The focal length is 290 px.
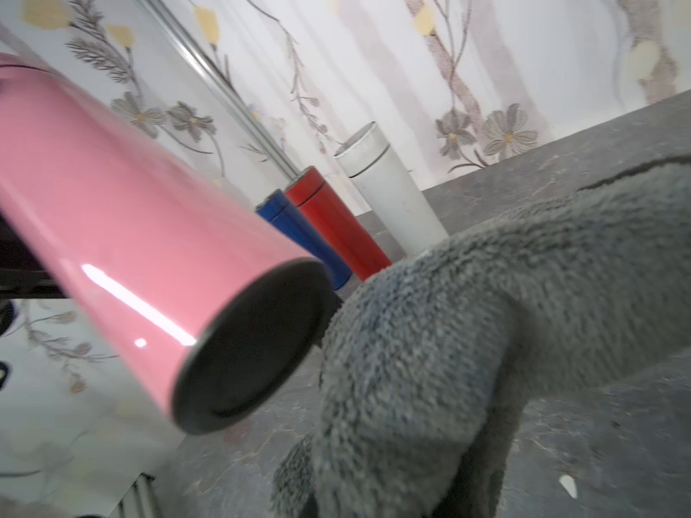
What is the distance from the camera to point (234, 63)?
0.777 metres

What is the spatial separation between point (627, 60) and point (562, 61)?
81 mm

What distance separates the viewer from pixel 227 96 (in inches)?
32.39

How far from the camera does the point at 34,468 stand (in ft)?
1.955

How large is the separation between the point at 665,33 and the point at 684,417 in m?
0.448

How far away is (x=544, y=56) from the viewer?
0.412 meters

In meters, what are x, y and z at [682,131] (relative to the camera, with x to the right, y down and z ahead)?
(0.406, -0.144, 0.301)

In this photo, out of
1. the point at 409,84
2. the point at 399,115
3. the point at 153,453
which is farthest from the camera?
the point at 153,453

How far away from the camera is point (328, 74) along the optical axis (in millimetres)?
652

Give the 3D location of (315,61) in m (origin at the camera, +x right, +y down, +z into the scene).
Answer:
(-0.063, -0.407, 0.646)

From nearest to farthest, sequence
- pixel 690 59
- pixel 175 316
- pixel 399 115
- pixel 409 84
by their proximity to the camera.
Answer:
pixel 175 316 < pixel 690 59 < pixel 409 84 < pixel 399 115

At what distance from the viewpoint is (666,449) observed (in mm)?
163

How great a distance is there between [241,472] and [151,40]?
2.981ft

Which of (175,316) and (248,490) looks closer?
(175,316)

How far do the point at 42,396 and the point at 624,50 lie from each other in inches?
43.01

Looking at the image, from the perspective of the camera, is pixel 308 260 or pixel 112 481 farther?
pixel 112 481

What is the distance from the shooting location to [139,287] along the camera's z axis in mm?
84

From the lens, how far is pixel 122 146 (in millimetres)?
116

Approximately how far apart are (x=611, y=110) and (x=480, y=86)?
206mm

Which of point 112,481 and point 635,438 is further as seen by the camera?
point 112,481

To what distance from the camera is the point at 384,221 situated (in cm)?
36.5

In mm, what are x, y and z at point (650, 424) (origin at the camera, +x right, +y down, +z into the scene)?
(204, 104, 175)

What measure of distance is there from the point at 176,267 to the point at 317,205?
381mm
